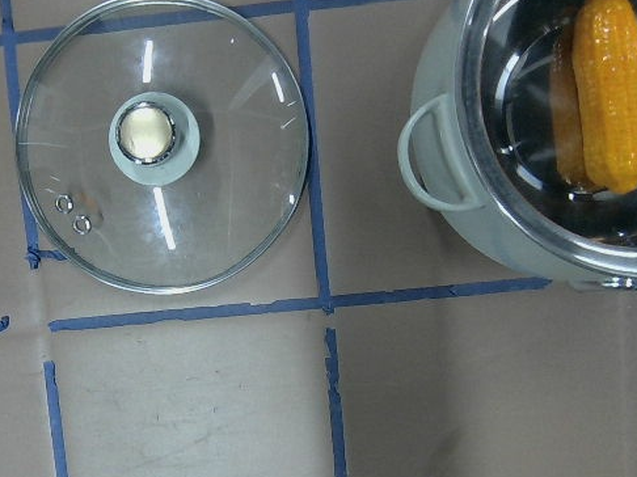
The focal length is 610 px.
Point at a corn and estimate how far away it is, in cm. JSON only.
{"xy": [615, 88], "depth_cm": 39.3}
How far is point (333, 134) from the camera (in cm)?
49.0
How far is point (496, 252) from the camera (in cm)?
41.4
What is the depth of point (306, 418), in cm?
51.2
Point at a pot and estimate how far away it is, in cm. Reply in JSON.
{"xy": [447, 181], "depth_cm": 38.4}
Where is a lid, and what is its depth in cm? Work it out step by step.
Position in the image: (222, 206)
Opposite edges: (16, 143), (309, 143)
Span in pixels = 309 - 16 = 293 px
Real span ~ 24.1 cm
Depth = focal length * real span / span in pixels = 610 * 24.1 / 293 = 50.2 cm
